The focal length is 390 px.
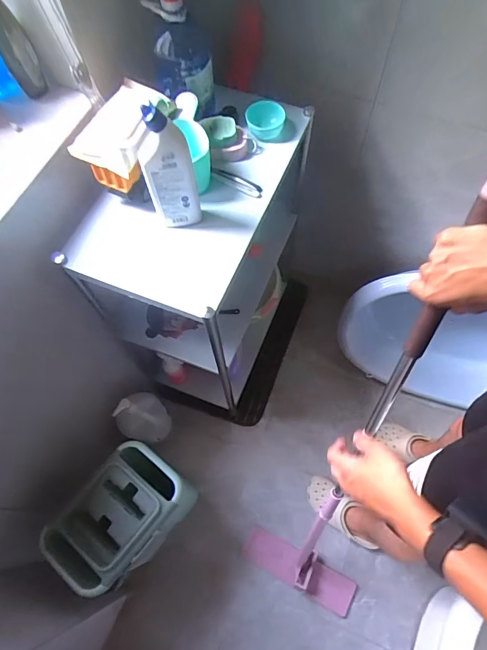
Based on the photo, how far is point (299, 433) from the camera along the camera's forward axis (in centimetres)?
140.6

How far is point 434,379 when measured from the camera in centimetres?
141.7

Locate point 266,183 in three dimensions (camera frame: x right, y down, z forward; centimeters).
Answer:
(5.5, -31.7, 92.1)

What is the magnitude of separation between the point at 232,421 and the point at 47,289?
31.60 inches

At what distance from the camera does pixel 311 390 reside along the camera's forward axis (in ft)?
4.800

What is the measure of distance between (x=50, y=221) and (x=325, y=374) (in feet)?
3.423

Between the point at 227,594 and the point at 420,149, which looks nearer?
the point at 420,149

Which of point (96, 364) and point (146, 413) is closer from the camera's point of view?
point (96, 364)

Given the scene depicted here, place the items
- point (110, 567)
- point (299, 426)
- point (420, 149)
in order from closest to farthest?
point (110, 567) < point (420, 149) < point (299, 426)

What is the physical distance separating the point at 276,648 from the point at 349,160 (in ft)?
4.725

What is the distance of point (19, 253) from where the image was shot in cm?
79.1

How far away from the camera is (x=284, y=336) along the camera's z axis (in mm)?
1525

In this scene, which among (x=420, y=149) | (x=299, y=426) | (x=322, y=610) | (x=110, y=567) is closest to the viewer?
(x=110, y=567)

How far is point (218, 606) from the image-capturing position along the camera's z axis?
1.146 m

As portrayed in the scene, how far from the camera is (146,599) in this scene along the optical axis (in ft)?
3.756

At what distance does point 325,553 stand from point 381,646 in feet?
0.990

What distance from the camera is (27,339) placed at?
35.54 inches

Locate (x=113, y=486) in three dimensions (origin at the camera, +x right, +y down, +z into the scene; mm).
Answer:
(-324, 405, 953)

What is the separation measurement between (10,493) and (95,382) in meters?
0.320

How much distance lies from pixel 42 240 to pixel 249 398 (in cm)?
89.1

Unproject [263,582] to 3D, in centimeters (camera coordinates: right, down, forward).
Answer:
(6.5, 82.6, 117.5)

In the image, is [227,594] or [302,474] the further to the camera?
[302,474]

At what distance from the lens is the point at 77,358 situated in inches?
39.45
